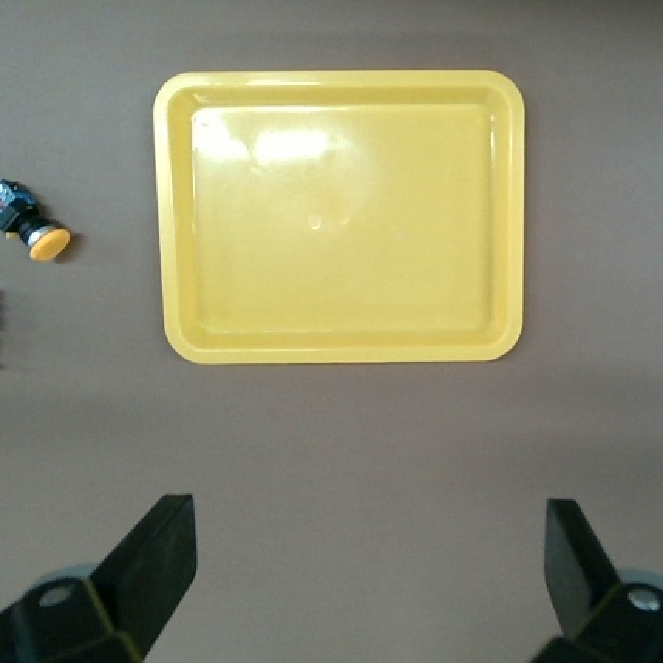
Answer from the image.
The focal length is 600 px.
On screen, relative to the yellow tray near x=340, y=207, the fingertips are lower.
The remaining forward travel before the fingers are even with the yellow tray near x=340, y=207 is 0.423 meters.
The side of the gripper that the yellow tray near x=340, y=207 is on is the left.
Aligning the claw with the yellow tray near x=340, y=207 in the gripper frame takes 0.056 meters to the left and 0.094 meters up.
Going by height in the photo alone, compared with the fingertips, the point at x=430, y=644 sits lower.
